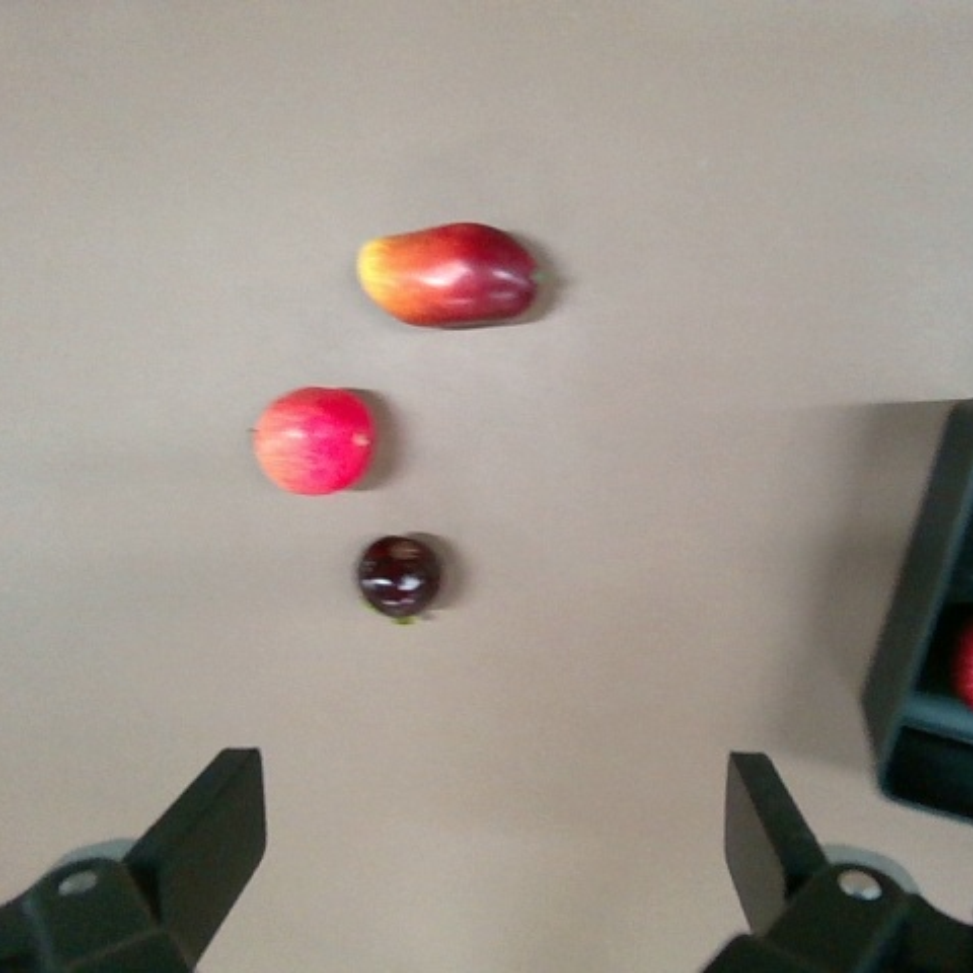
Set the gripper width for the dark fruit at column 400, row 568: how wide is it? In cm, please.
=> Around 6 cm, I'd say.
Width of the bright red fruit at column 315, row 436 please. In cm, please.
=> My estimate is 8 cm.
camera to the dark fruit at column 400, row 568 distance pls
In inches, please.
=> Looks like 21 in.
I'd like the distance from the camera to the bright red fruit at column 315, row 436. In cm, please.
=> 52 cm.
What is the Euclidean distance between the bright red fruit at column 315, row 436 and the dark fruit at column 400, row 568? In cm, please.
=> That's roughly 11 cm.
